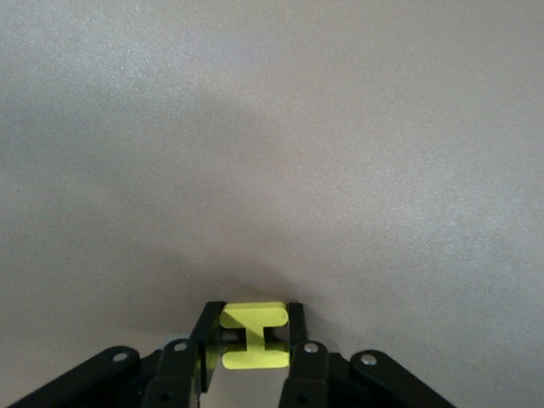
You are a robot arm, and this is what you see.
Operator: Give the depth of the spot at [41, 250] relative to the camera. I need it in m. Digits only.
Robot: 0.153
Operator: Please report the distance between the lens and the spot at [332, 32]. I need it in m. Digits only.
Robot: 0.139
Operator: How far away does the spot at [455, 167] sit from the point where this was shot (m)? Digits only.
Robot: 0.146
Operator: Taking depth into account, what's the distance between the spot at [178, 213] and the spot at [332, 32] (m)? Digits only.
Robot: 0.104
Operator: distance from camera to the spot at [154, 149] (m)? Digits only.
Robot: 0.146
